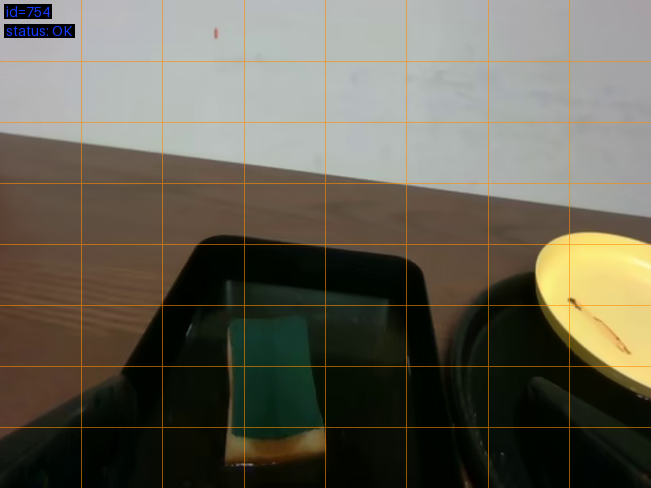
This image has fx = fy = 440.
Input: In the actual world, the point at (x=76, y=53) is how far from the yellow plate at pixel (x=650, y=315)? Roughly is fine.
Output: 71 cm.
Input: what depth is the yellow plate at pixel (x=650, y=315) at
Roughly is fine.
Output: 38 cm.
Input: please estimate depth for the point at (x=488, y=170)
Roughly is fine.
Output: 60 cm.
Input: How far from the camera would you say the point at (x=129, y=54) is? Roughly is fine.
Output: 56 cm.
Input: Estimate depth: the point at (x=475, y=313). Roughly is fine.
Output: 37 cm.
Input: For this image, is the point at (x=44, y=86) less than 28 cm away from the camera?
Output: No.
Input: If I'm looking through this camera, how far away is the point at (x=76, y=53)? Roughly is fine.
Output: 57 cm.
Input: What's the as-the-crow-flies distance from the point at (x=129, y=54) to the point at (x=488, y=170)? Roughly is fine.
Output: 50 cm.
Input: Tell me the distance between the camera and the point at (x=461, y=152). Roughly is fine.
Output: 59 cm.
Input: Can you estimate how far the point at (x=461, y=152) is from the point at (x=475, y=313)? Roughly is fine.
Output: 29 cm.
